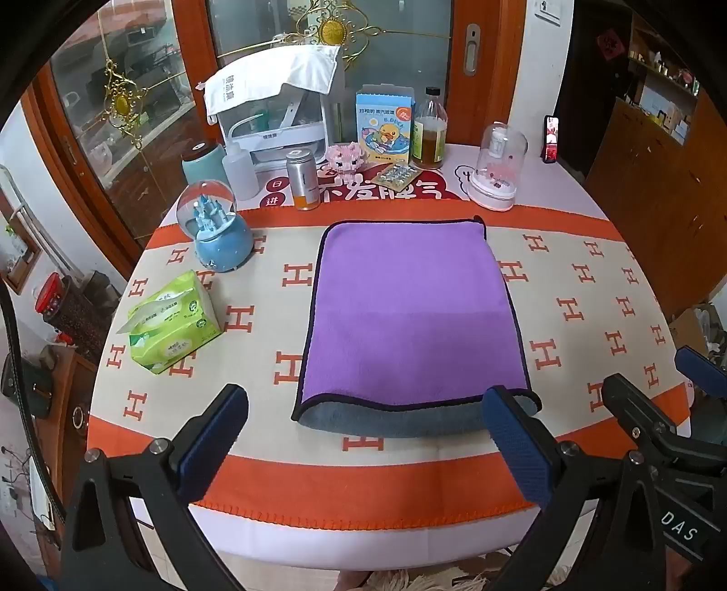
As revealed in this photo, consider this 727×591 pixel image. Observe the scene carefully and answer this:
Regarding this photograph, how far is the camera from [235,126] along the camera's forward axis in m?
0.42

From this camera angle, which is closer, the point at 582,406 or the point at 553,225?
the point at 582,406

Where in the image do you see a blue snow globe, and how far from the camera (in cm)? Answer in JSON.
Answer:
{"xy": [218, 232], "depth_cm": 37.4}

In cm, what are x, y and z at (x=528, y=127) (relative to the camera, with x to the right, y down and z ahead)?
(49.8, -54.0, 59.7)

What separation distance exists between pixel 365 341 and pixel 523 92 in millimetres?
800

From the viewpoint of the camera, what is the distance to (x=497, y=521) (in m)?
0.22

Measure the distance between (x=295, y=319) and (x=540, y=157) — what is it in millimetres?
872

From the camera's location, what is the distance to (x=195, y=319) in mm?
313

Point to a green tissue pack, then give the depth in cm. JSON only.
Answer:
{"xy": [172, 323], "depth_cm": 30.7}

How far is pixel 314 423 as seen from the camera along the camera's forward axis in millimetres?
281

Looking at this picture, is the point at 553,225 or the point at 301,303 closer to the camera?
the point at 301,303

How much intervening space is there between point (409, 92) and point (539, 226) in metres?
0.39

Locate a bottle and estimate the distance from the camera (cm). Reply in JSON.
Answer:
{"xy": [429, 131], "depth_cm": 49.6}

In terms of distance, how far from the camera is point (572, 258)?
16.81 inches

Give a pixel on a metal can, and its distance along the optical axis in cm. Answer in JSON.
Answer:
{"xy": [304, 180], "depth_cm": 45.1}

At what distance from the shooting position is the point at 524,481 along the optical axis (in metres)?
0.07

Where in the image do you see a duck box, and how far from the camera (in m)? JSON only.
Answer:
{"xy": [384, 127], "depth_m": 0.521}

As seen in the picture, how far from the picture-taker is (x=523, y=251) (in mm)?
436

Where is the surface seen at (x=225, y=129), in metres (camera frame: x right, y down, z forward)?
(-0.308, -0.402, 0.482)

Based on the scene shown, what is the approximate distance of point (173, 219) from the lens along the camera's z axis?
0.53 meters

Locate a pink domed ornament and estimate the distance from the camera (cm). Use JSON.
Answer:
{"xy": [497, 167], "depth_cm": 43.5}

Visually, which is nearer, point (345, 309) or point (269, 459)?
point (269, 459)

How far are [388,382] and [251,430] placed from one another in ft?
0.58
